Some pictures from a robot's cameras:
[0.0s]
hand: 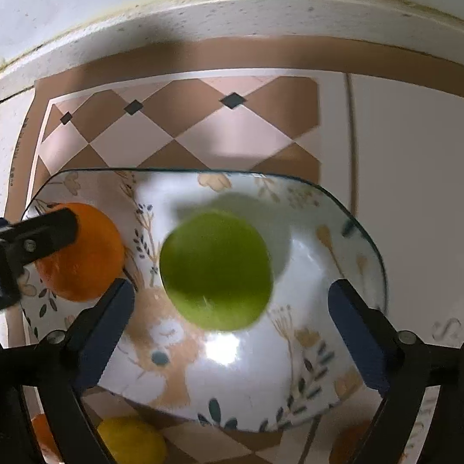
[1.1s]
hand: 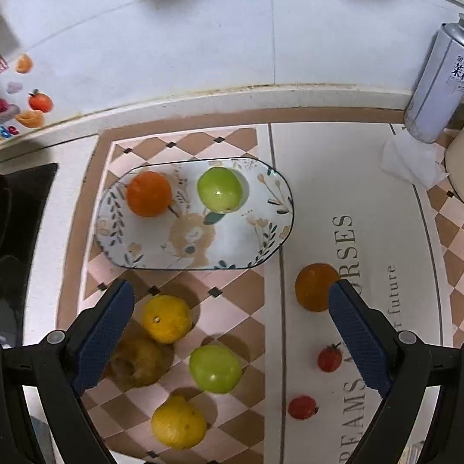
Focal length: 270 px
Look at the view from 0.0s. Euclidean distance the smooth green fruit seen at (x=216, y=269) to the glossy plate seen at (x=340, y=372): 0.098 meters.
